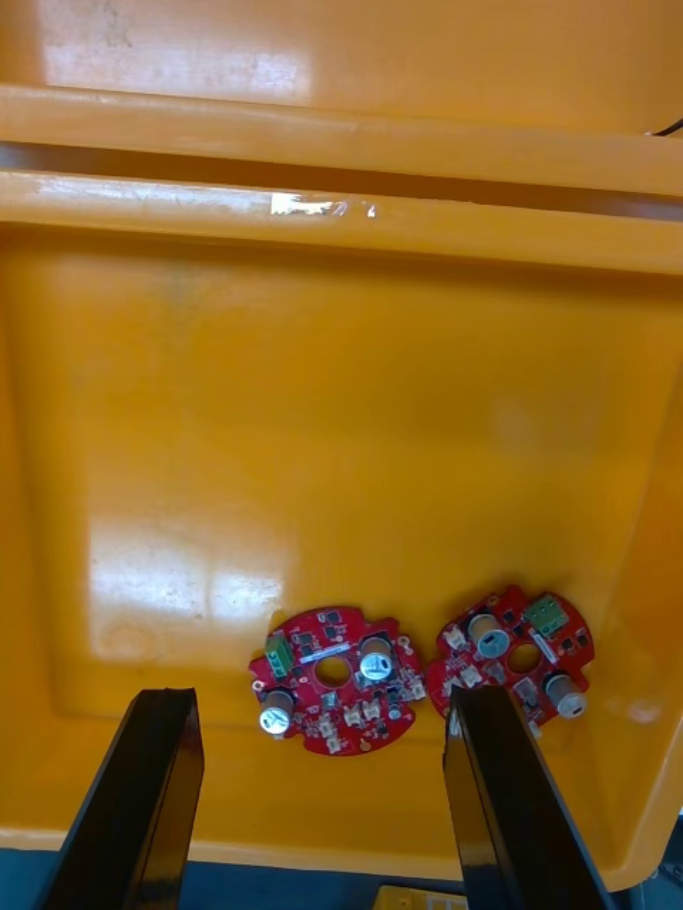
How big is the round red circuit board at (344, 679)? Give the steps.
Real size ≈ 9.0 cm
Edge pixels: (258, 697), (420, 665)
Size in pixels = √((420 − 258)² + (697 − 665)²) = 165 px
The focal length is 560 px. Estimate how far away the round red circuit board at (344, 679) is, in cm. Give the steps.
Distance = focal length × real size / size in pixels = 560 × 9.0 / 165 = 30.5 cm
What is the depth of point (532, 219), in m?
0.166
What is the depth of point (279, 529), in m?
0.278
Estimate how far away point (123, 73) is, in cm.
21.1
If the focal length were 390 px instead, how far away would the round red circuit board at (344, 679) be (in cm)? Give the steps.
Distance = focal length × real size / size in pixels = 390 × 9.0 / 165 = 21.3 cm
